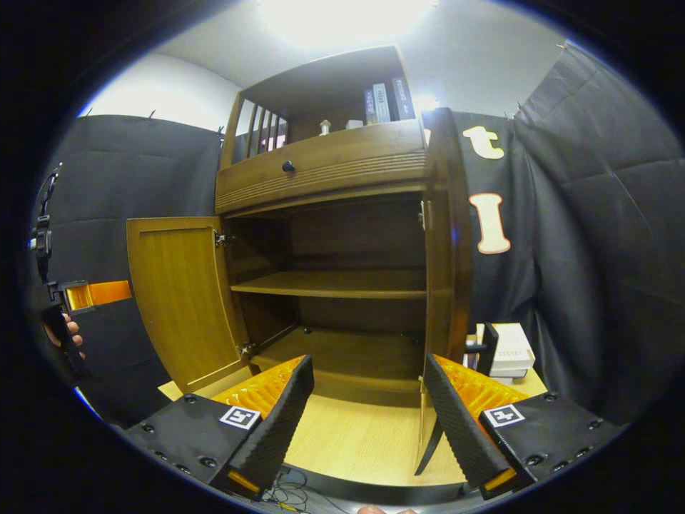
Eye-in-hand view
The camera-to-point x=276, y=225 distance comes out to 0.76 meters.
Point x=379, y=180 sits 0.38 meters from the camera.
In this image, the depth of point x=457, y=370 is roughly 0.10 meters.
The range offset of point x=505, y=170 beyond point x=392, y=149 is 0.44 meters.
